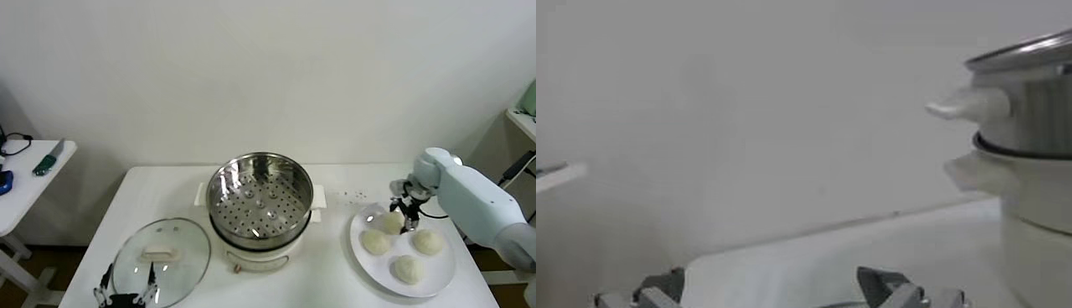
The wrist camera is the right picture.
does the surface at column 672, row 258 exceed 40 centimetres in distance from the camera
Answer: Yes
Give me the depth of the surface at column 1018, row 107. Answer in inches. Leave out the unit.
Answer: 13.0
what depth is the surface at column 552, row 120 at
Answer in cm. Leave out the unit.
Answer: 71.4
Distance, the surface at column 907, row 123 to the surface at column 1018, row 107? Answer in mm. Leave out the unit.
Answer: 355
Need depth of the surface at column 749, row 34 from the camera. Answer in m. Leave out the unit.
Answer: 0.676
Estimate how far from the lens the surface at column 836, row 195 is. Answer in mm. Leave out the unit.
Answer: 708
